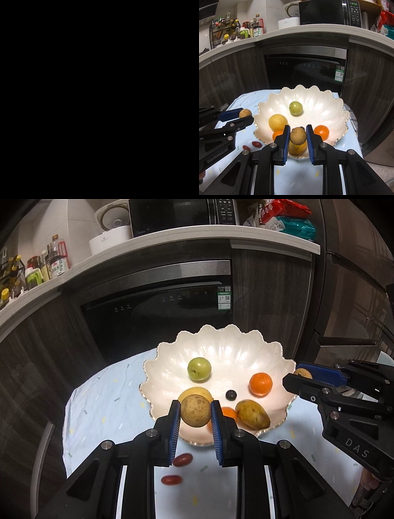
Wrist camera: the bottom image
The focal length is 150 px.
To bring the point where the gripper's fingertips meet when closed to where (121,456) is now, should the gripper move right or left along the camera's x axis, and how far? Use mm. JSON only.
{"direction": "left", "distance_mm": 39}

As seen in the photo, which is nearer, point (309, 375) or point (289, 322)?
point (309, 375)

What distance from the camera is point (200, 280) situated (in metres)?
0.426

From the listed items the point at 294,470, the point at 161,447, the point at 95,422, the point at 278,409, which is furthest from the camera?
the point at 95,422

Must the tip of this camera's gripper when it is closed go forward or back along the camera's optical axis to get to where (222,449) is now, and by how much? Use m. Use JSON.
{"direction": "back", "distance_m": 0.060}

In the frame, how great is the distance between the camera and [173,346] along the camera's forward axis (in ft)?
1.110

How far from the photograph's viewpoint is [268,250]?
0.332 metres

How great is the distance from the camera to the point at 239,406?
0.209 metres

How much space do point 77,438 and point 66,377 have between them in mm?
340

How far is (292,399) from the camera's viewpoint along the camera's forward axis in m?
0.191

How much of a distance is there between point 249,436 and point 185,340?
0.300 metres

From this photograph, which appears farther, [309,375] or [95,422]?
[95,422]

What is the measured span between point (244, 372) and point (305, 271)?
0.462 m

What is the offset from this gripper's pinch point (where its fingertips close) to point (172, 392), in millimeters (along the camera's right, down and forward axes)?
(-45, 18, 161)

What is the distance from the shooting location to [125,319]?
0.508m

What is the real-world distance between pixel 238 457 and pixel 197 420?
0.156ft

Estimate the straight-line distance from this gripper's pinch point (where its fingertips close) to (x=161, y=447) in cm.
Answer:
6.3

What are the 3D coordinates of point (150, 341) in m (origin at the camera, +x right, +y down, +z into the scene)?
(-0.177, -0.098, 0.583)

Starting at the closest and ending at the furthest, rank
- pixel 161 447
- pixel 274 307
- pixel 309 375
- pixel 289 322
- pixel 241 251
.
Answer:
1. pixel 161 447
2. pixel 309 375
3. pixel 241 251
4. pixel 274 307
5. pixel 289 322

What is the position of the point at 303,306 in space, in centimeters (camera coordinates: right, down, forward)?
(42.8, -23.5, 45.2)

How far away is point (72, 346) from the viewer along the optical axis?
0.463 meters

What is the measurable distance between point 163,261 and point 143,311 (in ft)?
0.630

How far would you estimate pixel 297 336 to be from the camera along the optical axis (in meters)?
0.547

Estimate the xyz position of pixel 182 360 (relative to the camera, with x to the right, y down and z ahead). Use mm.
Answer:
(-28, -12, 342)

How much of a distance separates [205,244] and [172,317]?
282mm

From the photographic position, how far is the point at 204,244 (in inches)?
13.40

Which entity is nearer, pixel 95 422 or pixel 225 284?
pixel 95 422
